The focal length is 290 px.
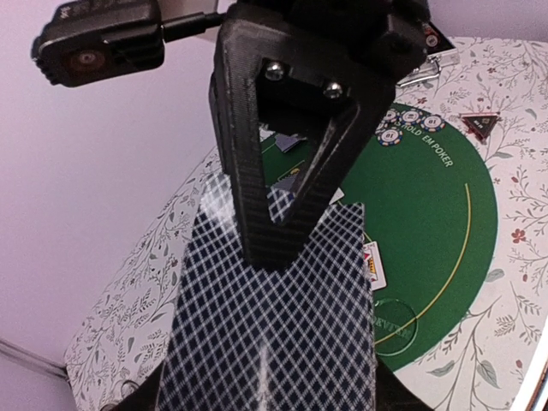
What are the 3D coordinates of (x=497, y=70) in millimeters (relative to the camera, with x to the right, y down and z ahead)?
(410, -237, 381)

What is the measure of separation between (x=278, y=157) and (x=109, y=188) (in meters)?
0.36

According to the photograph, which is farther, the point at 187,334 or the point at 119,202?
the point at 119,202

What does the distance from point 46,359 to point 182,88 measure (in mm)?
738

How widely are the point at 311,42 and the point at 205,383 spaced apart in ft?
0.34

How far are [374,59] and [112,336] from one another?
602mm

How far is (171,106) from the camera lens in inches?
23.80

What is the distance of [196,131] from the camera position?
2.175 ft

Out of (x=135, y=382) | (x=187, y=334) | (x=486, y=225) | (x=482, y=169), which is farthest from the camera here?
(x=135, y=382)

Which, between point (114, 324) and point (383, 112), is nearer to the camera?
point (383, 112)

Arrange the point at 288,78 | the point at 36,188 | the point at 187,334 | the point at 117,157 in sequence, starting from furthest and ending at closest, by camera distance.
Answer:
the point at 117,157
the point at 36,188
the point at 288,78
the point at 187,334

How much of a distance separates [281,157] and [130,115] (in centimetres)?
33.0

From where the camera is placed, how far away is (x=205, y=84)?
0.65 metres

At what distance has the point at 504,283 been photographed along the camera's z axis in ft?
0.73

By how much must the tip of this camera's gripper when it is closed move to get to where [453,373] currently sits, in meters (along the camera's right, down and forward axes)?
(0.169, 0.108, 0.108)

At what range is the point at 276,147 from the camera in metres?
0.56

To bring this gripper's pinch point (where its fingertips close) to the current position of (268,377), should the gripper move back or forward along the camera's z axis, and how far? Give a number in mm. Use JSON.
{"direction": "back", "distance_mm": 31}

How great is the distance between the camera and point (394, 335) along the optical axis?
0.25 metres

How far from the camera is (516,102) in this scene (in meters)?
0.33

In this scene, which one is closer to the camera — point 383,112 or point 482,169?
point 383,112

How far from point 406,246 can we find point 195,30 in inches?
11.90

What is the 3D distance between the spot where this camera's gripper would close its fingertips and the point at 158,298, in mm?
444

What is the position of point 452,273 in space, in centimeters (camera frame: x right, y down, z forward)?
(19.0, 7.6, 25.9)

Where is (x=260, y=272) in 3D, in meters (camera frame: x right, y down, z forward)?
(-0.003, 0.022, 0.088)

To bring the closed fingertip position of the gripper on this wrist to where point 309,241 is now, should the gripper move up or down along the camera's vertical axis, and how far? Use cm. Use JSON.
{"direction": "up", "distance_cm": 3.7}

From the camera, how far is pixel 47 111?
0.43m

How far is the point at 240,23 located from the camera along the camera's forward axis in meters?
0.08
